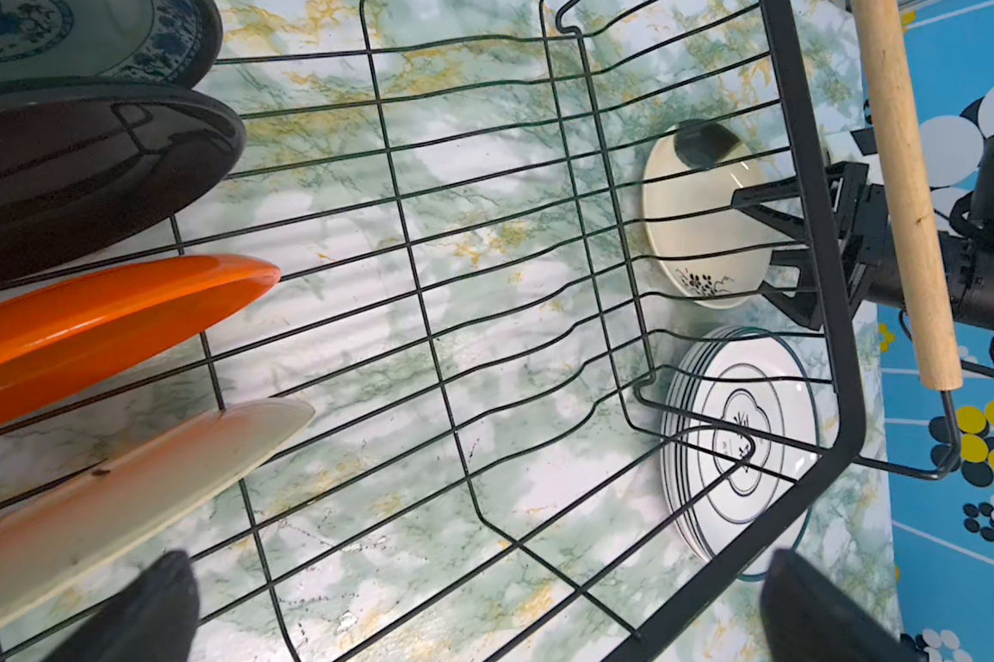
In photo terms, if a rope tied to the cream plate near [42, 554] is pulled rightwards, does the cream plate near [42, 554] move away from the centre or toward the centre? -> toward the centre
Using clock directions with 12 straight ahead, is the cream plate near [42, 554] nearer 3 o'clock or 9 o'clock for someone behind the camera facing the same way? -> 9 o'clock
